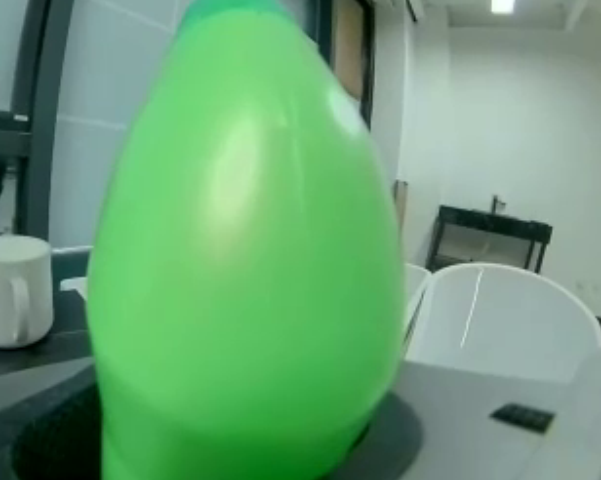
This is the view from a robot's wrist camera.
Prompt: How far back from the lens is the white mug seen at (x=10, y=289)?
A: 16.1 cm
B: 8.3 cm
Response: A

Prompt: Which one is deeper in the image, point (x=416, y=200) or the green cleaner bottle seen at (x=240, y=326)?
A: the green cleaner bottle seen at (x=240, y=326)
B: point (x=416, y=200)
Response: B

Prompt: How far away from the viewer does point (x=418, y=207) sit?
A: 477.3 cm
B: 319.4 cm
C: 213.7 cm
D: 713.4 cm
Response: B

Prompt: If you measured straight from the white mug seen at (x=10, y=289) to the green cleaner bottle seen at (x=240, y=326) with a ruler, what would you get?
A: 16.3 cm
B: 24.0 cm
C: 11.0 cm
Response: B

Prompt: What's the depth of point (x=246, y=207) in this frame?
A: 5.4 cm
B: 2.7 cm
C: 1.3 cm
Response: A

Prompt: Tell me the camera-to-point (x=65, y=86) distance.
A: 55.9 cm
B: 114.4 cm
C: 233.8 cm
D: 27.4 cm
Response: A

